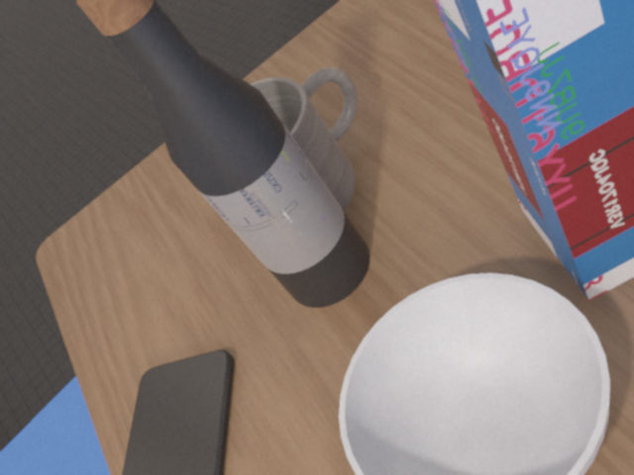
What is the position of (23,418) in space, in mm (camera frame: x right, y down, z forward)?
(-643, 396, 1634)

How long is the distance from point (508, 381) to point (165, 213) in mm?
333

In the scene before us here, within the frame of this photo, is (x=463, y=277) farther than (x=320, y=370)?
No

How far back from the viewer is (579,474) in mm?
295

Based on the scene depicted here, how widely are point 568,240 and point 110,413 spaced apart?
1.052 feet

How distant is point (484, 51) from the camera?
29.2 cm

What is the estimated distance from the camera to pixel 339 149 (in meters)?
0.517

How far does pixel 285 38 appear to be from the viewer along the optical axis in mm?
2086

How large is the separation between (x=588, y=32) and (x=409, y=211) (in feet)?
0.731

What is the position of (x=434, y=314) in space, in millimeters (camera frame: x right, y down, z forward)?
(61, 40, 387)

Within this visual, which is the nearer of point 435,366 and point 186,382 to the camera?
point 435,366

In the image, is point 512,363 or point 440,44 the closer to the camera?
point 512,363

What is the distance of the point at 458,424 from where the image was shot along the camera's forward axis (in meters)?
0.380

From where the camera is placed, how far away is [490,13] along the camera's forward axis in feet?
0.858

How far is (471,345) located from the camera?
39.1cm

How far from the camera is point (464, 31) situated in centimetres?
30.8

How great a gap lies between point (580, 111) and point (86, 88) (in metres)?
2.379
